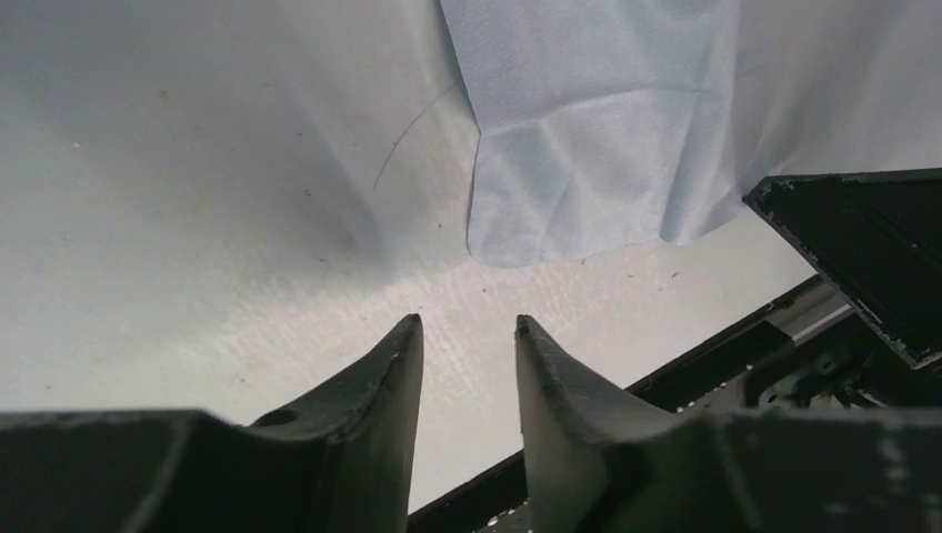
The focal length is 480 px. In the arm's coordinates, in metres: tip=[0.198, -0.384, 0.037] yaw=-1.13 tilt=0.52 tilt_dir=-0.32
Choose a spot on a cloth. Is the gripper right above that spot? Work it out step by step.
Cloth: at (652, 100)
Going straight down, the gripper lands at: (442, 285)
Gap right in the picture: about 0.077 m
Gap up in the picture: about 0.059 m
Picture right, in the arm's axes = (cos(yaw), sin(yaw)) = (cos(-1.13), sin(-1.13)) = (0.427, -0.904)
Picture up, in the arm's axes = (-sin(yaw), cos(yaw)) = (0.904, 0.427)
Move = gap right * picture right + gap up * picture up = 0.077 * (0.427, -0.904) + 0.059 * (0.904, 0.427) = (0.086, -0.044) m
Goal = tip + move = (0.198, -0.384) + (0.086, -0.044) = (0.284, -0.428) m
Distance to move = sqrt(0.086^2 + (-0.044)^2) = 0.097 m
Lined up (within 0.02 m)? 0.097 >= 0.02, so no
